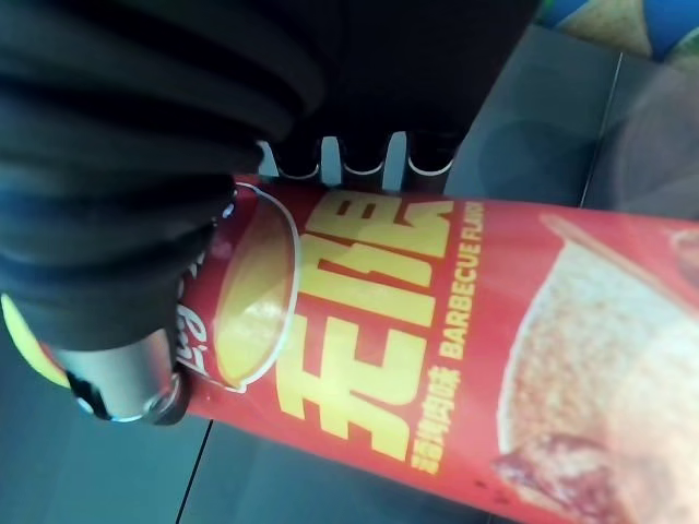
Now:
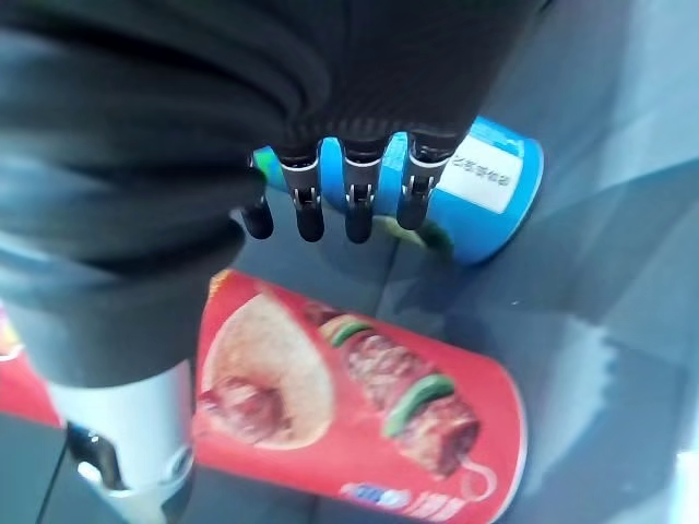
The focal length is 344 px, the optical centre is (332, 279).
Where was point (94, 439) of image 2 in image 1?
moved
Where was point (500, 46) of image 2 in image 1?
on the gripper
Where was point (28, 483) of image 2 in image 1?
[182, 448]
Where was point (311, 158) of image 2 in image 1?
on the gripper
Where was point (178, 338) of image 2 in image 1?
on the gripper
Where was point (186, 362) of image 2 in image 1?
on the gripper
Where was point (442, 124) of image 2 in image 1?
on the gripper
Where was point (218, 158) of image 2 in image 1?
on the gripper
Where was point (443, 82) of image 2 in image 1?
on the gripper
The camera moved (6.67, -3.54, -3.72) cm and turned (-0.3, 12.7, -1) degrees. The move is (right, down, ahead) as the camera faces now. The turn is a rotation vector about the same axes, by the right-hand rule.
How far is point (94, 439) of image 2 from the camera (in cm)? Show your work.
Same point in image 1: it moved, so can't triangulate
Estimated depth ≈ 6.4 cm
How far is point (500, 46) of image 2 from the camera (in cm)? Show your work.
Same point in image 1: it moves with the camera, so can't triangulate
Estimated depth ≈ 6.2 cm
